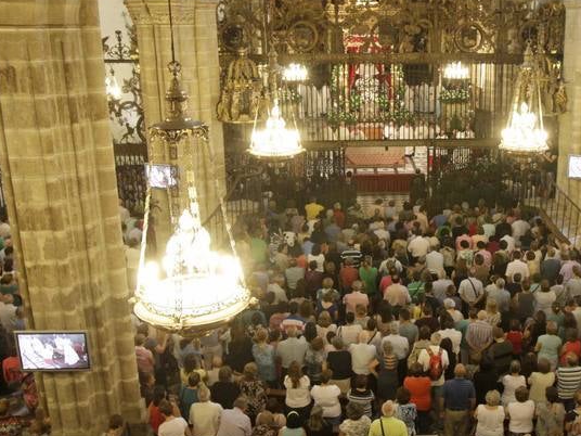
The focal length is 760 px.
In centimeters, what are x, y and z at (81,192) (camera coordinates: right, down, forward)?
(-178, -23, 696)

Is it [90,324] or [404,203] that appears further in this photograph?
[404,203]

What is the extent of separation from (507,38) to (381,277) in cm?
693

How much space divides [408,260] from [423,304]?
1521 millimetres

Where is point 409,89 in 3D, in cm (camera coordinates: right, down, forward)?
(347, -371, 2154)

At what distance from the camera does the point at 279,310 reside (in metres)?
9.12

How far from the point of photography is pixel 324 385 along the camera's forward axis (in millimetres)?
7110

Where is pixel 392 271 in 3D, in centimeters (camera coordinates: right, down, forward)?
(138, 70, 993)

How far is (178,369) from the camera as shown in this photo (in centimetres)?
888

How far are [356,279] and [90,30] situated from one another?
4890mm

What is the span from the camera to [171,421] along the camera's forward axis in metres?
6.78

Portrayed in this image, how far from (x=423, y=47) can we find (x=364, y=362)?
11.9 m

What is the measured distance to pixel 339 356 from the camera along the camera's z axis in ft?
25.0

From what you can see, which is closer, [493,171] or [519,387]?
[519,387]

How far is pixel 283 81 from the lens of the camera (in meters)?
12.0

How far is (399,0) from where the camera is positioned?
1305cm

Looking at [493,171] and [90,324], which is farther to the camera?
[493,171]

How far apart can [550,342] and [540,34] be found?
7812mm

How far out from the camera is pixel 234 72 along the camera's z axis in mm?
11653

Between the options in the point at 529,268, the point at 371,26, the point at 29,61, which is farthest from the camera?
the point at 371,26

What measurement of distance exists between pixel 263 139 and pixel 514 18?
6.09m

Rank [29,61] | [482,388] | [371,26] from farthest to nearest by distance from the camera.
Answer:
[371,26] > [482,388] > [29,61]

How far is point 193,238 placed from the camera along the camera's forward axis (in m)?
4.88
